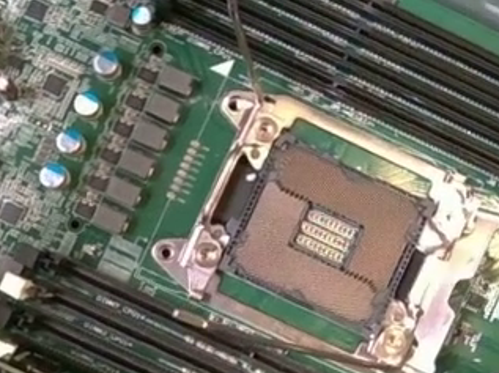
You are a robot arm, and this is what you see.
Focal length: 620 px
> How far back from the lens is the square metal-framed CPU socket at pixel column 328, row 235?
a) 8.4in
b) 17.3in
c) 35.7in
a) 8.4in
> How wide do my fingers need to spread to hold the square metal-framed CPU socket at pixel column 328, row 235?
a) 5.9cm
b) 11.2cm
a) 5.9cm
